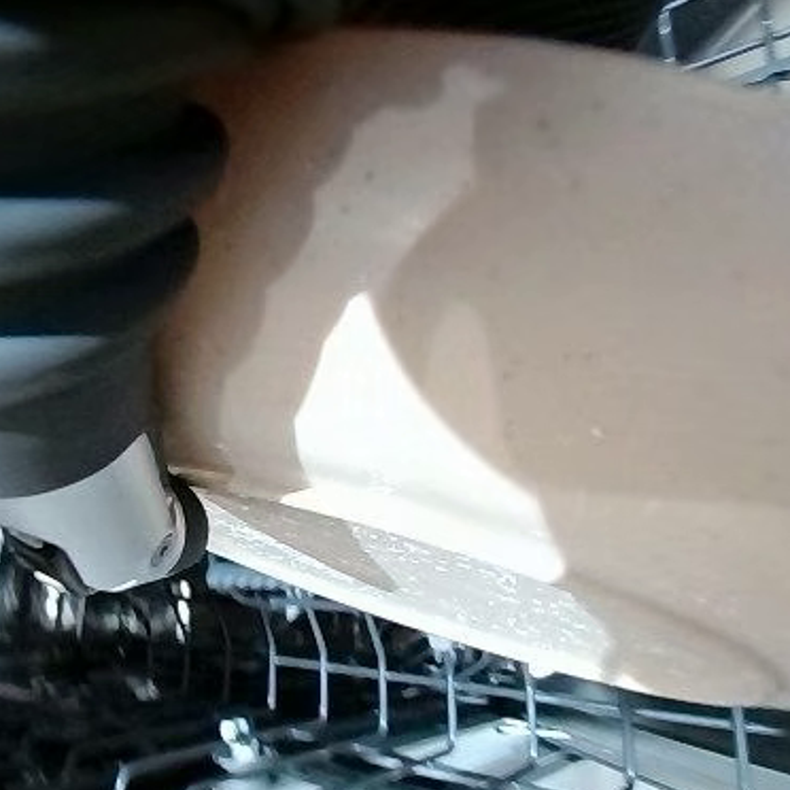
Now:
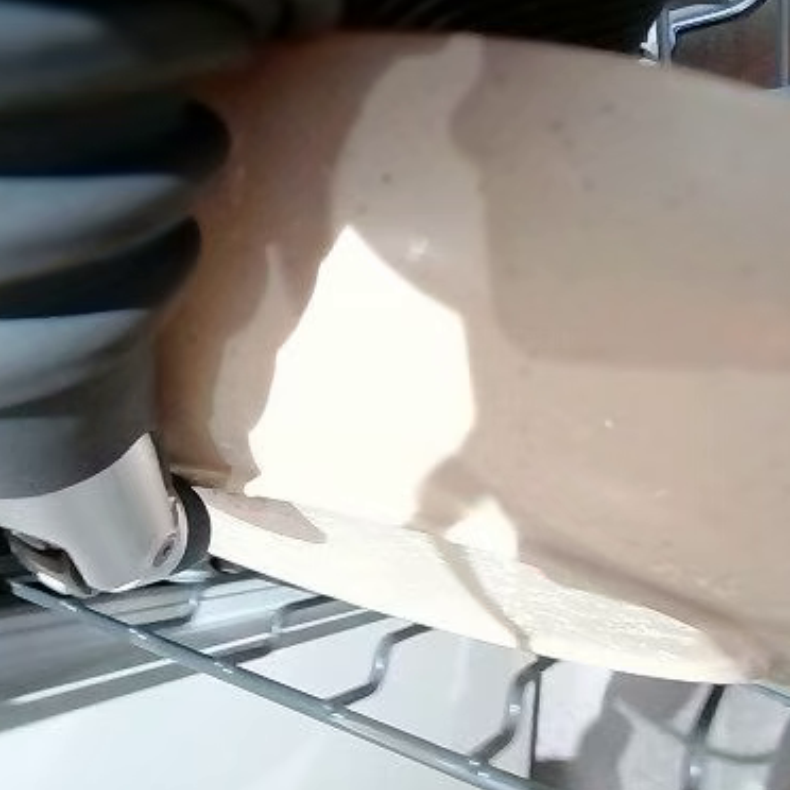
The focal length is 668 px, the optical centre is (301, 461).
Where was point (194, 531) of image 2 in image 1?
on the gripper
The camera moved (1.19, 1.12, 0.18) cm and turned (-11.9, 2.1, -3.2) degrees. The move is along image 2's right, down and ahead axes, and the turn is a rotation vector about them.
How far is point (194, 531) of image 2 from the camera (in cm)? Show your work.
Same point in image 1: it moves with the camera, so can't triangulate
Depth ≈ 11.7 cm
